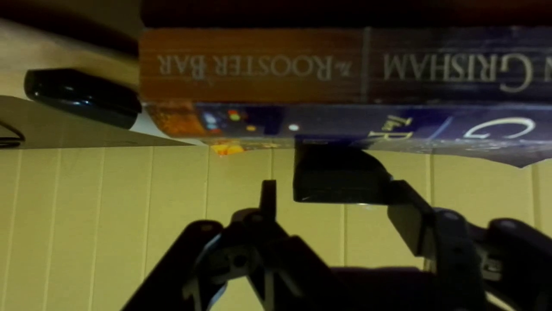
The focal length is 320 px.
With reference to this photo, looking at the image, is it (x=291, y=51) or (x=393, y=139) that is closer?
(x=291, y=51)

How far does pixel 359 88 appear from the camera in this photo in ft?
0.331

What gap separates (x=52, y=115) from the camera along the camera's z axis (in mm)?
267

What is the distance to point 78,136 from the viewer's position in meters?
0.350

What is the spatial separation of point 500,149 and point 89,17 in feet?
0.598

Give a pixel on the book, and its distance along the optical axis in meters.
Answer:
(457,69), 0.098 meters

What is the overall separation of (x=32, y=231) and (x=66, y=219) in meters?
0.063

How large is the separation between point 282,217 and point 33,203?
0.376 metres

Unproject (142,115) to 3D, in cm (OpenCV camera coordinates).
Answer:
(-7.6, -2.3, 17.7)

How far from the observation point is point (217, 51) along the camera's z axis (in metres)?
0.105

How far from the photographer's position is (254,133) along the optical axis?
0.404 ft

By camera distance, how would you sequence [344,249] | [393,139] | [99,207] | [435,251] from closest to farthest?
[435,251] → [393,139] → [344,249] → [99,207]

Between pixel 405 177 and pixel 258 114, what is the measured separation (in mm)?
242

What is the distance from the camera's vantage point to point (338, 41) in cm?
10.1

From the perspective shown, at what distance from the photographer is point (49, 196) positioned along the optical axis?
17.72 inches

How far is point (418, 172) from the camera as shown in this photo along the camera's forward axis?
1.008ft

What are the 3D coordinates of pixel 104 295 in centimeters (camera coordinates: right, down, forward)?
(-21.9, 17.5, 40.1)
